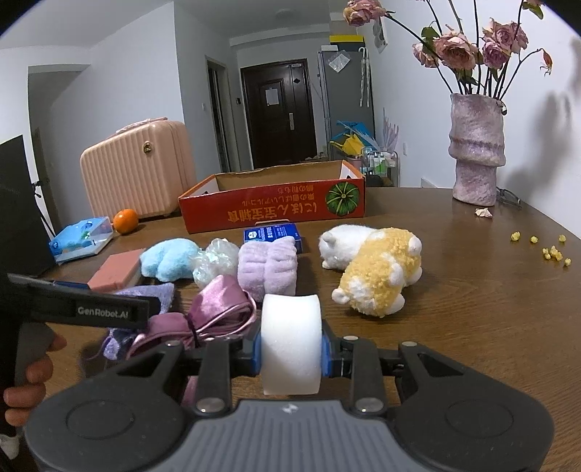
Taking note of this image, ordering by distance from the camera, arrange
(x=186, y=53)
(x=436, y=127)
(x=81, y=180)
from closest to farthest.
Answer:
1. (x=436, y=127)
2. (x=186, y=53)
3. (x=81, y=180)

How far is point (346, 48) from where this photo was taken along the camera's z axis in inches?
90.03

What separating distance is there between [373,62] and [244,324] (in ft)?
9.535

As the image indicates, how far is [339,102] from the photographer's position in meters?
2.573

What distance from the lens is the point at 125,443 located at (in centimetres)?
3.7

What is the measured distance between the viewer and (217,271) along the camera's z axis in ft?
0.872

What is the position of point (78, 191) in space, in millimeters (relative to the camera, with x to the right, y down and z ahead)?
(-3028, -1008, 2882)

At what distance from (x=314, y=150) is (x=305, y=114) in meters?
0.691

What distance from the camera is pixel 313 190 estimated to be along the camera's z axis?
0.434 m

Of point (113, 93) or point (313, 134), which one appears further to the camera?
point (313, 134)

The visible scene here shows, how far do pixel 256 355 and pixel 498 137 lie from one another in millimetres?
594

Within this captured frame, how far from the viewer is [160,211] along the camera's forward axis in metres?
0.593

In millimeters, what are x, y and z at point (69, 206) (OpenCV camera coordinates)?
(-3375, -847, 3015)

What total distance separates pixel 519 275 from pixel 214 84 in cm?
413.1

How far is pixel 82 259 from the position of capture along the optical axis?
1.488ft

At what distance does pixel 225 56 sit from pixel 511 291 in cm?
470.0

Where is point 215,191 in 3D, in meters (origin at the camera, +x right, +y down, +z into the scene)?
(-0.187, -0.173, 0.632)

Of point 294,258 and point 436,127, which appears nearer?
point 294,258

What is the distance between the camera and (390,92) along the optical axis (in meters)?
1.761

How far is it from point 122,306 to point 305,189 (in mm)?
349

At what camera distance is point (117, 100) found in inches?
89.05

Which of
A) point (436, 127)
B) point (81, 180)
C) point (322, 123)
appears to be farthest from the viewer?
point (322, 123)

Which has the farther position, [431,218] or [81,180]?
[81,180]
